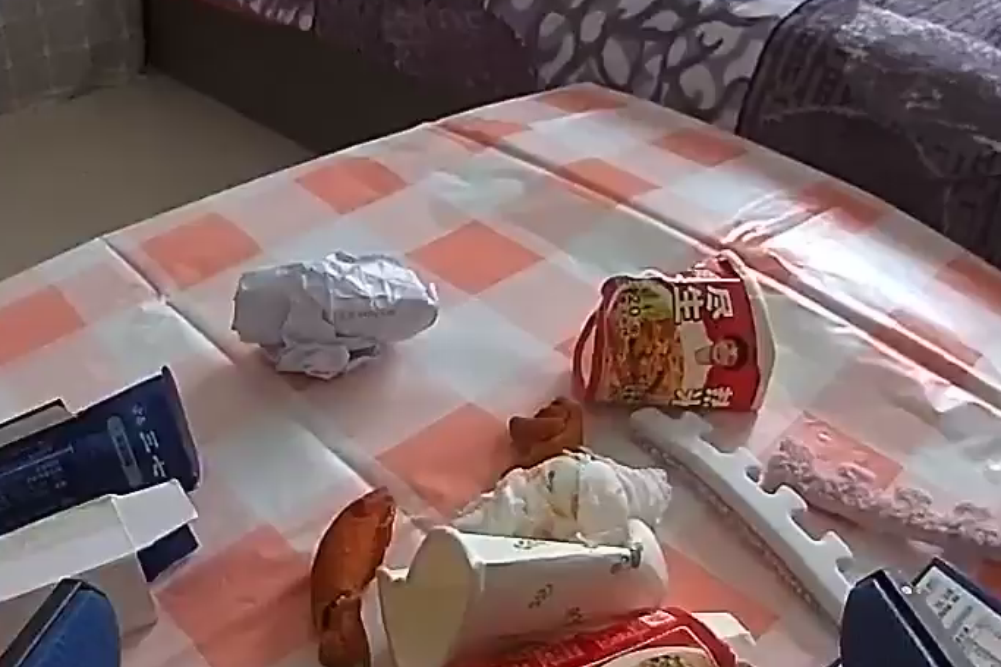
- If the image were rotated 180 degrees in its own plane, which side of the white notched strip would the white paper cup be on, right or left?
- Right
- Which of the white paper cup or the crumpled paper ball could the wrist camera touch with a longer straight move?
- The crumpled paper ball
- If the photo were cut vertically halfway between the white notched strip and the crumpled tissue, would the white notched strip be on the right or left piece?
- Right
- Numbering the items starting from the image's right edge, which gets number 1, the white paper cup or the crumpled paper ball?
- The white paper cup
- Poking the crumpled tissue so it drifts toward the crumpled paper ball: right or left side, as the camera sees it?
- Right
